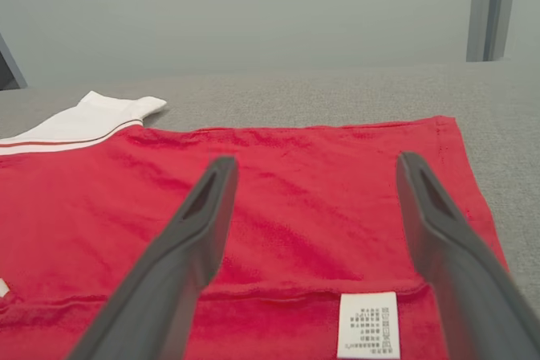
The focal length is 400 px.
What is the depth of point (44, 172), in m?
0.313
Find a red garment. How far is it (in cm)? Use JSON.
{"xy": [311, 211], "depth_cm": 24.5}
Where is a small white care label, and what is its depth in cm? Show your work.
Location: (367, 325)
Edge pixels: (368, 293), (368, 359)
Apparent size = 359 − 293 = 66 px
True size ≈ 2.8 cm
Depth = focal length × true size ÷ apparent size = 400 × 2.8 ÷ 66 = 17.0 cm
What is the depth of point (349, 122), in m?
0.335
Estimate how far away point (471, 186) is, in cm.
24.8
